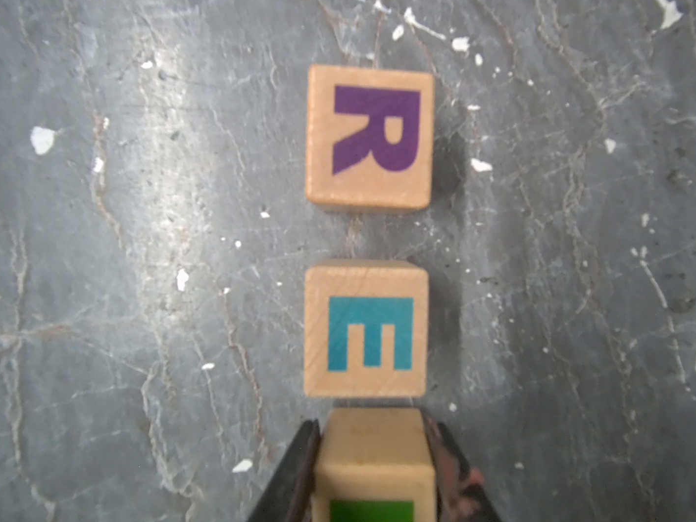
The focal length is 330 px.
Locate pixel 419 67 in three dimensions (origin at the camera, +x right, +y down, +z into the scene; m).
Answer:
(0.023, -0.058, 0.102)

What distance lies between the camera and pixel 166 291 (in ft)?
0.360

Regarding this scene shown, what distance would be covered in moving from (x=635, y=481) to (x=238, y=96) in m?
0.181

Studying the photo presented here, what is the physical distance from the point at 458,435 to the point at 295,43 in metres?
0.130

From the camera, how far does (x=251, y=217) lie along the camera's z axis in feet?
0.352

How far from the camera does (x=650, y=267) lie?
103 millimetres

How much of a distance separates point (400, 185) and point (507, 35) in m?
0.070

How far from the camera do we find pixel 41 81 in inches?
4.22

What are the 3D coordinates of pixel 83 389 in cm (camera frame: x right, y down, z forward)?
(-8.1, 3.7, 11.3)

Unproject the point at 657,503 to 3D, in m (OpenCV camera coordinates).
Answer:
(0.110, 0.080, 0.109)

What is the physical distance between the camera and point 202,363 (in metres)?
0.111

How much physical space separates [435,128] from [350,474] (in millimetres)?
94

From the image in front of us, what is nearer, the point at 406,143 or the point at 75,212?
the point at 406,143

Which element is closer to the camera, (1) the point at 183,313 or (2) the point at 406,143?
(2) the point at 406,143

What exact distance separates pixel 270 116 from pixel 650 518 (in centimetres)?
18.3

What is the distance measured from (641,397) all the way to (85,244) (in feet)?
0.620

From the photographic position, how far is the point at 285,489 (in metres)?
0.072

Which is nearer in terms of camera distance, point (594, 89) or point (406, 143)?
point (406, 143)

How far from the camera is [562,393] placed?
0.107 m

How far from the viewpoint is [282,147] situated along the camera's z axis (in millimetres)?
105

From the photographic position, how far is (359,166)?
77mm
